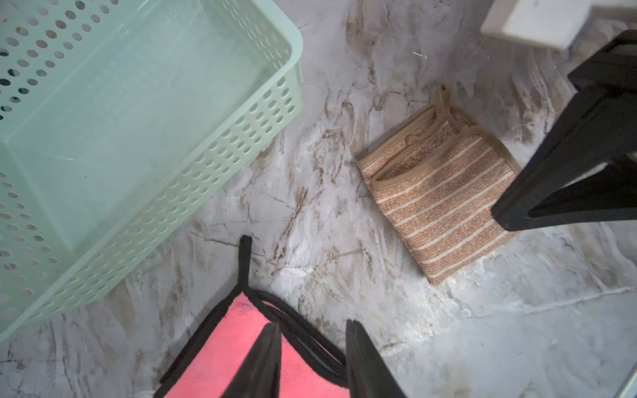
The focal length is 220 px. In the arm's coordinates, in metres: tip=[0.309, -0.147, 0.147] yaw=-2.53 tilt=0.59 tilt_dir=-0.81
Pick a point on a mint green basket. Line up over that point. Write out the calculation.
Mint green basket: at (296, 51)
Spot straight below the gripper: (329, 271)
Offset right in the picture ≈ -0.019 m
Offset up in the picture ≈ 0.161 m
Picture right, in the arm's axes = (cos(yaw), sin(yaw)) = (cos(-2.53), sin(-2.53)) = (-0.819, -0.574)
Picture up, in the arm's axes = (-sin(yaw), cos(yaw)) = (0.574, -0.819)
Move = offset right × picture right + offset up × picture up = -0.019 × (-0.819, -0.574) + 0.161 × (0.574, -0.819) = (0.108, -0.121) m
Target = tip + move = (0.309, -0.147) + (0.108, -0.121) = (0.417, -0.268) m
Distance to move = √(0.108² + (-0.121)²) = 0.162 m
Lined up to begin with (within 0.02 m)? 0.162 ≥ 0.02, so no
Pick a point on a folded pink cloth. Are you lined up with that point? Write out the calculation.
Folded pink cloth: at (224, 355)
Spot straight below the gripper: (329, 271)
Offset right in the picture ≈ -0.099 m
Offset up in the picture ≈ -0.070 m
Picture right, in the arm's axes = (cos(yaw), sin(yaw)) = (cos(-2.53), sin(-2.53)) = (-0.819, -0.574)
Picture up, in the arm's axes = (-sin(yaw), cos(yaw)) = (0.574, -0.819)
Move = offset right × picture right + offset up × picture up = -0.099 × (-0.819, -0.574) + (-0.070) × (0.574, -0.819) = (0.041, 0.114) m
Target = tip + move = (0.309, -0.147) + (0.041, 0.114) = (0.350, -0.033) m
Distance to move = √(0.041² + 0.114²) = 0.121 m
Lined up (within 0.02 m)? 0.121 ≥ 0.02, so no
